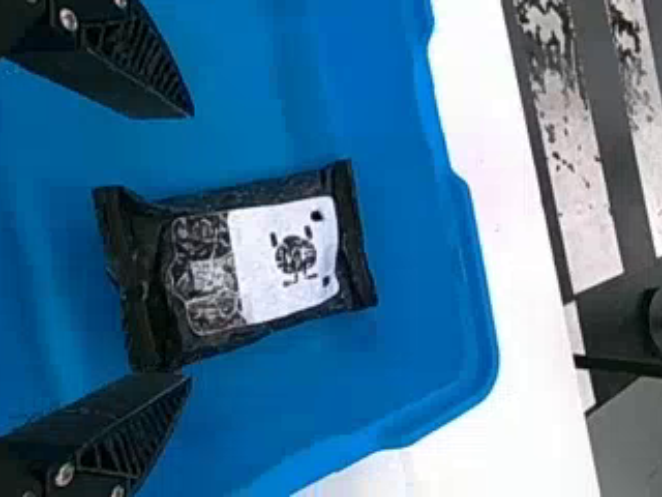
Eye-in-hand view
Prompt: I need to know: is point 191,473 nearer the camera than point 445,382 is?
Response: Yes

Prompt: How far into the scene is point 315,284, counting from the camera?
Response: 24.5 centimeters

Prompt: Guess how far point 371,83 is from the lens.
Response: 25.8 centimeters

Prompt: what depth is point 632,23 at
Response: 213.5 centimeters

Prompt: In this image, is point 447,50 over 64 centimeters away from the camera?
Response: No

